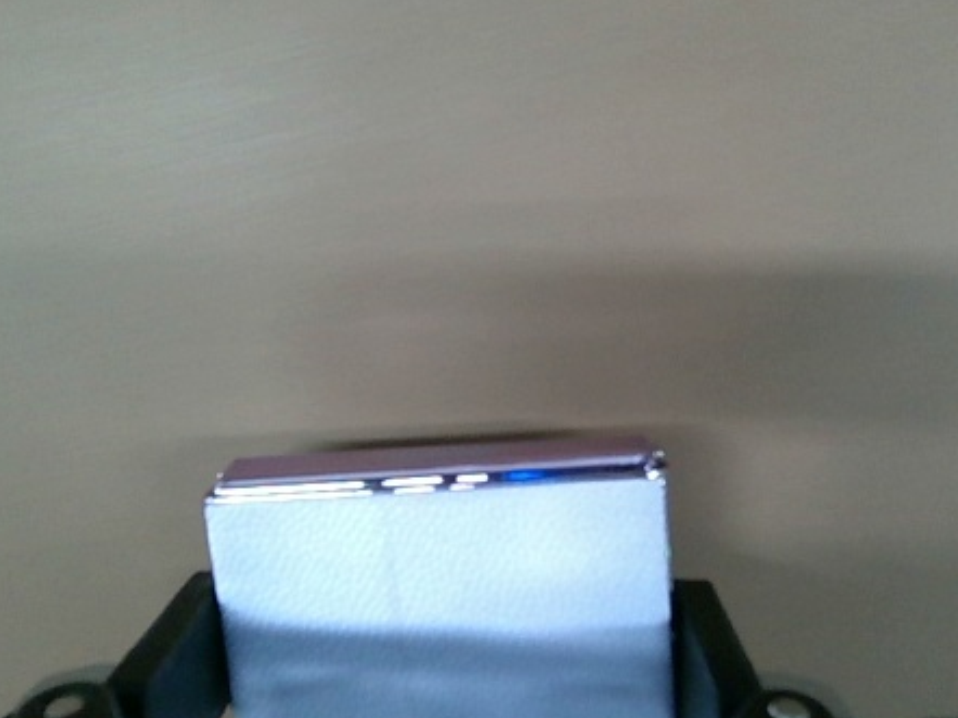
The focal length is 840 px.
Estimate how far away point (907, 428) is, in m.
0.161
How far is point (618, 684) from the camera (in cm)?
13.3
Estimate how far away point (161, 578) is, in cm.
17.3
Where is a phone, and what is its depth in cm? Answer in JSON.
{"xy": [447, 612], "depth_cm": 13.3}
